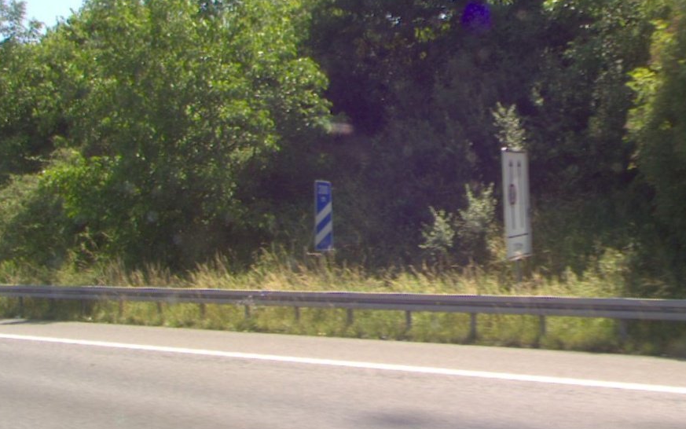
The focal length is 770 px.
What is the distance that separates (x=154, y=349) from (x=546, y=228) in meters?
9.52

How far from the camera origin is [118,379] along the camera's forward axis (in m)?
9.62

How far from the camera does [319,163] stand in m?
22.5

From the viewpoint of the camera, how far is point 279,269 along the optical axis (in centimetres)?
2018

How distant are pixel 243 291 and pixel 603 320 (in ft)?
25.0

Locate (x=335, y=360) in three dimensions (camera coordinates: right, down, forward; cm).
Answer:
(-9, 202, 1110)

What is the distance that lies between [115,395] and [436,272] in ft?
33.1

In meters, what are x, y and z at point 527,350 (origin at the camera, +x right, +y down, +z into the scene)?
(2.94, 2.07, 11.94)

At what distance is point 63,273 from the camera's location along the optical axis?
24632 millimetres

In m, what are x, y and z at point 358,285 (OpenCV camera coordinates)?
(0.34, 1.37, 15.38)

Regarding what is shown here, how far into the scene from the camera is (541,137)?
19295mm

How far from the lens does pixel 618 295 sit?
13.0 metres

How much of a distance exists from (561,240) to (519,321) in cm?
436

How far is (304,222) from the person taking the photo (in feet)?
70.7

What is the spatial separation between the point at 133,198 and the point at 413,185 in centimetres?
863

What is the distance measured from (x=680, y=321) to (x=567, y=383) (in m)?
3.54

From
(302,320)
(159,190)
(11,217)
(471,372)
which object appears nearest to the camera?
(471,372)

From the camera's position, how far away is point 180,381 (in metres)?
9.35

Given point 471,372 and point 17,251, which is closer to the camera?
point 471,372

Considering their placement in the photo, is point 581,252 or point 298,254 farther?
point 298,254

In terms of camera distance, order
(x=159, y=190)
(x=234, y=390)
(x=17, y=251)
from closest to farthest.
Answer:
(x=234, y=390) < (x=159, y=190) < (x=17, y=251)

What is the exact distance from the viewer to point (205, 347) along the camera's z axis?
12771 millimetres

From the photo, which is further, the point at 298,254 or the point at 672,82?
the point at 298,254
